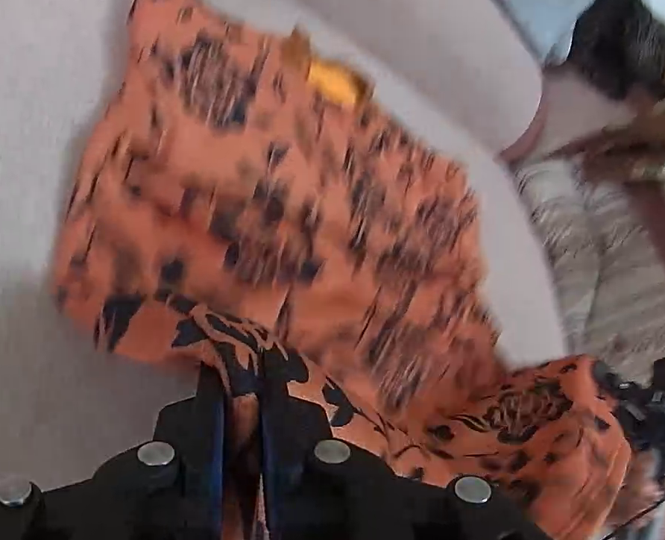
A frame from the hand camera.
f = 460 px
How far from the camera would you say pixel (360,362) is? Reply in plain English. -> Pixel (360,362) sits 32 centimeters from the camera.
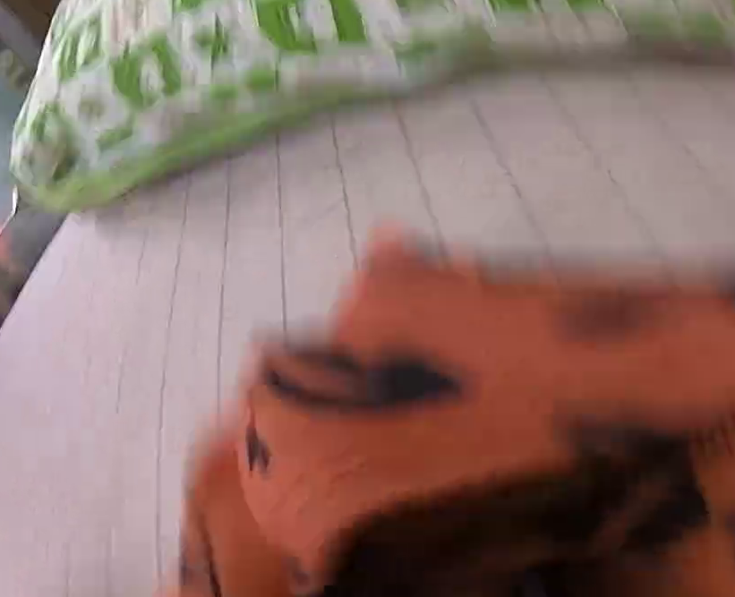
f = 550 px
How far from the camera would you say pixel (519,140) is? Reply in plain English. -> Pixel (519,140) sits 22 centimeters from the camera.
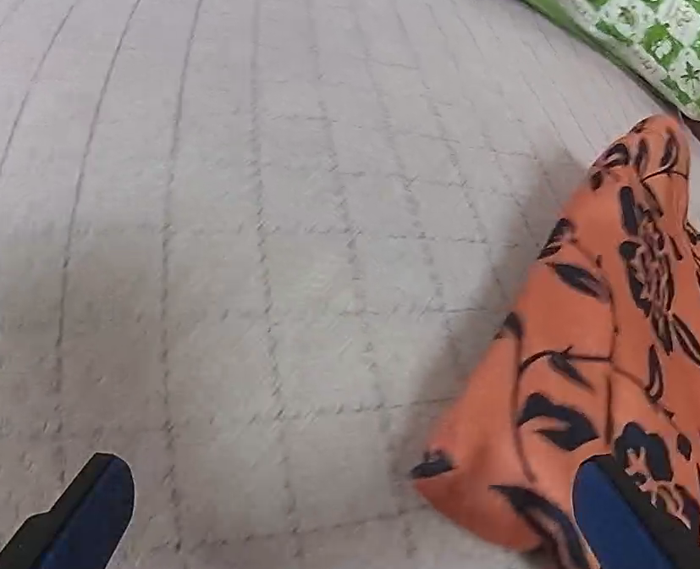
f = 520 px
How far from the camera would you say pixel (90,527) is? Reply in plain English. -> Pixel (90,527) sits 8 centimeters from the camera.
